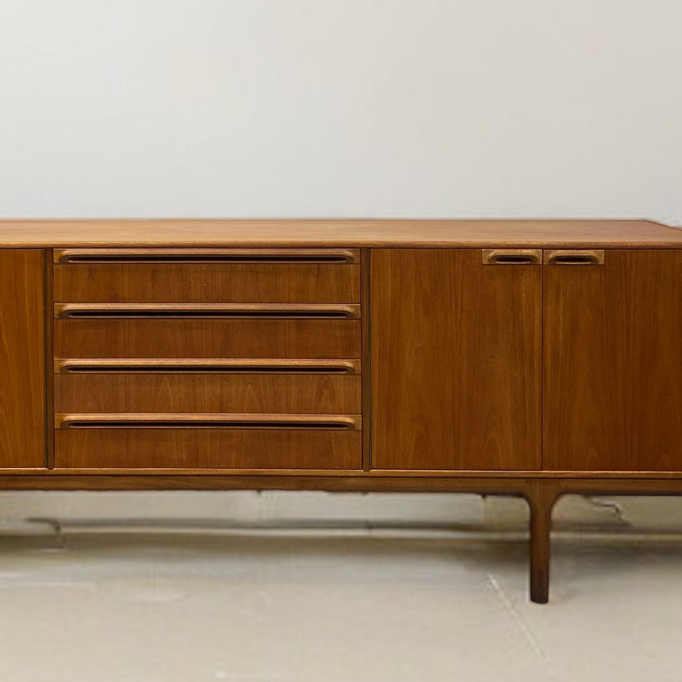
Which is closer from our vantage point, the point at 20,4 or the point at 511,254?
the point at 511,254

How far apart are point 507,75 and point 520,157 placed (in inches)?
7.7

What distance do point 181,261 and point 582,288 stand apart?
80cm

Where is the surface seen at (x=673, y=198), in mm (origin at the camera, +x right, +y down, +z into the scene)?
(777, -332, 5703)

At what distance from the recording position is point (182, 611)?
15.6ft

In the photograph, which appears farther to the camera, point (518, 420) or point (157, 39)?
point (157, 39)

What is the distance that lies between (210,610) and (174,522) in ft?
3.17

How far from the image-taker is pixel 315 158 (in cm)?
572

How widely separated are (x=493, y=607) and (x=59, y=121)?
66.8 inches

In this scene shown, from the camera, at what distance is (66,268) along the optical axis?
480cm

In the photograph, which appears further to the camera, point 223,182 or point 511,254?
point 223,182

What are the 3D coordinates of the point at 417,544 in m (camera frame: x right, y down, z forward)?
(0.18, 0.47, 5.55)

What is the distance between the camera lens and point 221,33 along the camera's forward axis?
571cm

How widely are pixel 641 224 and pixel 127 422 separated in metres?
1.26

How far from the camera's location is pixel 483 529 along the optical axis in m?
5.70

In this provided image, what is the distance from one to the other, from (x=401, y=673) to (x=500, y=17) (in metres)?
2.03

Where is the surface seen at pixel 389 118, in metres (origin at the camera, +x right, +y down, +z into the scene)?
(0.11, -0.52, 5.71)

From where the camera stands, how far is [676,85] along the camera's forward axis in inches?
224

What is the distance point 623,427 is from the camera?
482 centimetres

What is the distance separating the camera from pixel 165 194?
5.73 m

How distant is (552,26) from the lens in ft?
18.7
